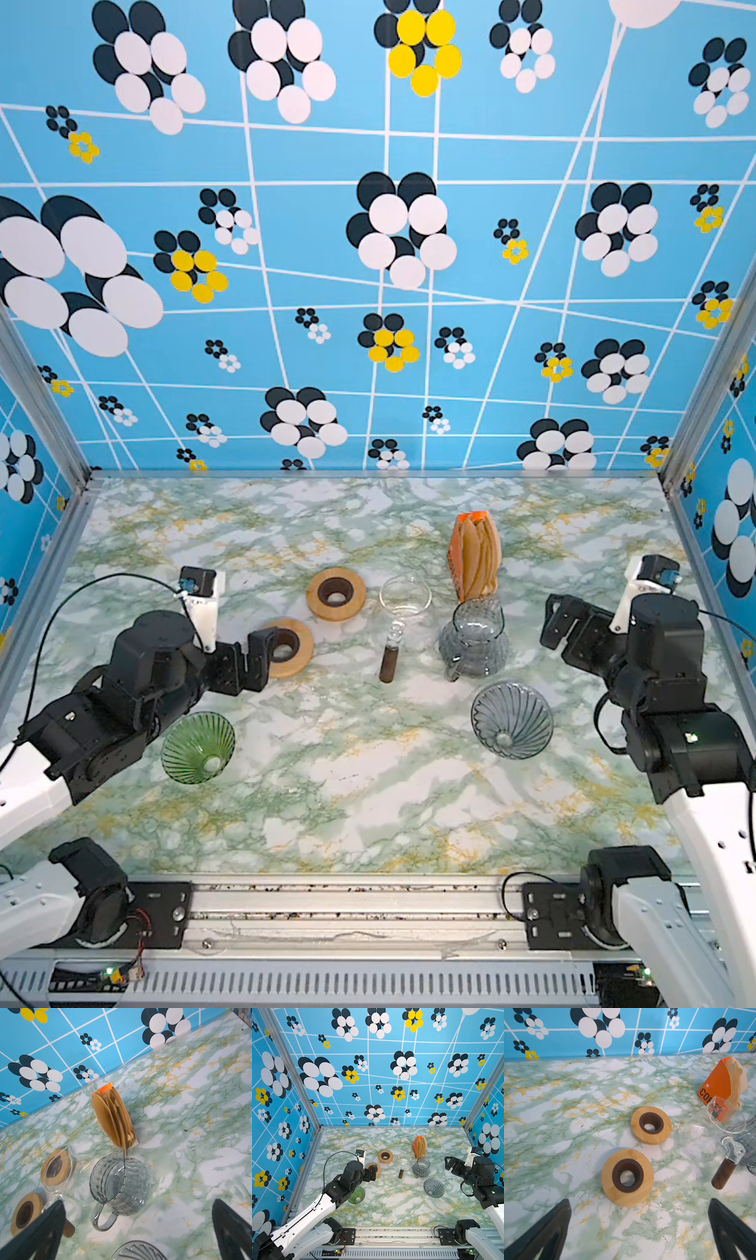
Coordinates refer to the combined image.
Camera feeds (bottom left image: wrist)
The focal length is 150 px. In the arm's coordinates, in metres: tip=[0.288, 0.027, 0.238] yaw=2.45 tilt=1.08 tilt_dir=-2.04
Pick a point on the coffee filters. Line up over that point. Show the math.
Coffee filters: at (113, 1116)
Spot straight below the gripper: (185, 1217)
Error right in the image ≈ -0.121 m
Error up in the image ≈ 0.191 m
Image right, in the arm's axes = (cos(yaw), sin(yaw)) = (cos(2.45), sin(2.45)) = (-0.770, 0.638)
Image up, in the arm's axes = (-sin(yaw), cos(yaw)) = (-0.638, -0.770)
Move = error right × image right + error up × image up = -0.121 × (-0.770, 0.638) + 0.191 × (-0.638, -0.770) = (-0.029, -0.224) m
Goal = tip + move = (0.288, 0.027) + (-0.029, -0.224) = (0.259, -0.197) m
Distance to move = √((-0.029)² + (-0.224)²) = 0.226 m
Already lined up (within 0.02 m)? 0.226 ≥ 0.02, so no
